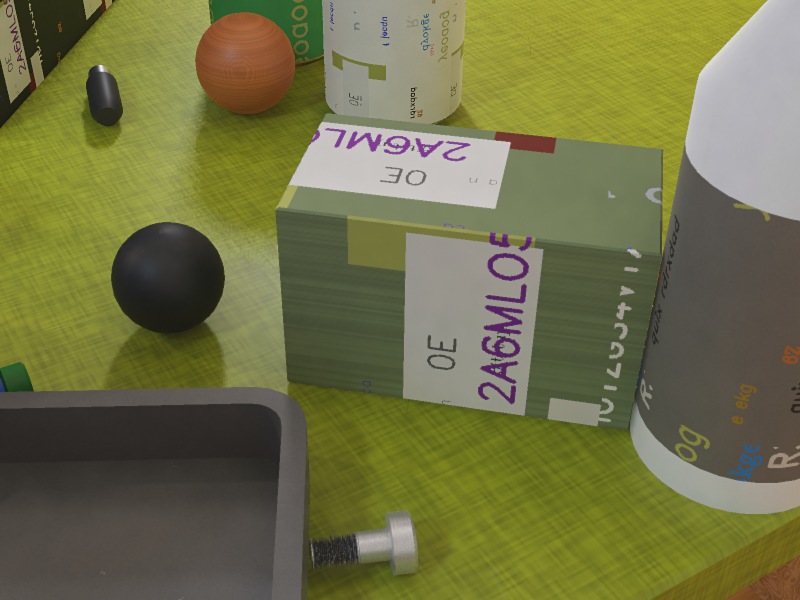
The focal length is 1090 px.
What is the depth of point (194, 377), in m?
0.405
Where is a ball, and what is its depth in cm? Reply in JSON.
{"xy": [245, 63], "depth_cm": 53.0}
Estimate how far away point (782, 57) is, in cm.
27.9
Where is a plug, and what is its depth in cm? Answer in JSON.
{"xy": [103, 96], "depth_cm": 54.4}
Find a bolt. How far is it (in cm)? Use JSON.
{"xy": [372, 546], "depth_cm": 32.7}
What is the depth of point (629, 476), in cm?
36.8
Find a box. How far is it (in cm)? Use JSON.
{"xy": [471, 267], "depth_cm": 35.4}
